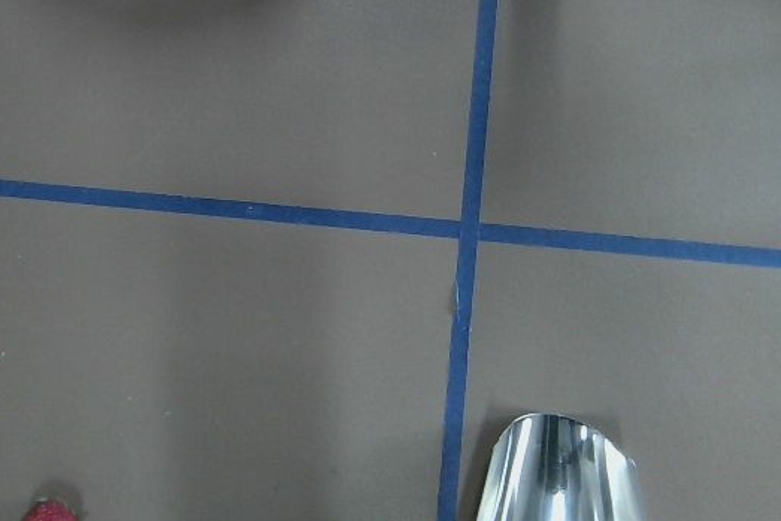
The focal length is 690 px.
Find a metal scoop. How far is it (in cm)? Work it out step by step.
Pixel: (559, 481)
Edge pixels: (486, 476), (638, 476)
Size in pixels = 638 − 486 = 152 px
Physical size ≈ 8.2 cm
Depth = focal length × physical size / size in pixels = 690 × 8.2 / 152 = 37.2 cm
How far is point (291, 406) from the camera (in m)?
0.389
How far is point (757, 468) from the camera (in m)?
0.368
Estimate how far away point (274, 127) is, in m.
0.403
